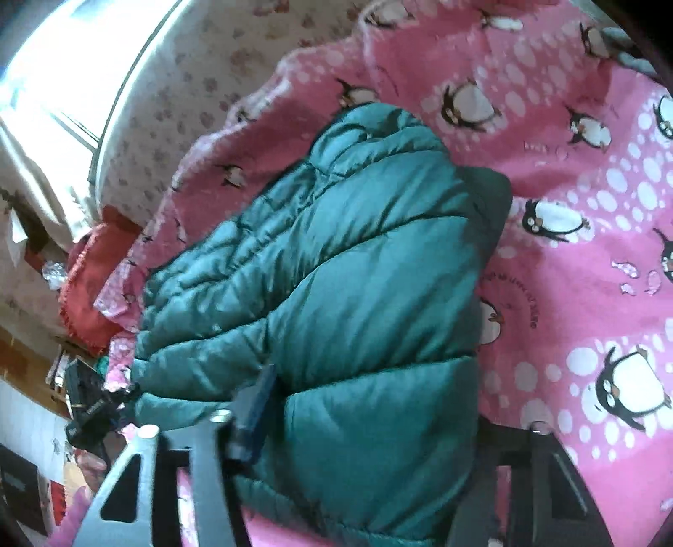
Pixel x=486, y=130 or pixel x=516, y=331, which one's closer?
Pixel x=516, y=331
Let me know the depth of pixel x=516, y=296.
~13.3 cm
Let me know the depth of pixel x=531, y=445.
~5.4 cm
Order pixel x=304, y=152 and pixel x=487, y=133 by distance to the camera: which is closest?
Pixel x=487, y=133
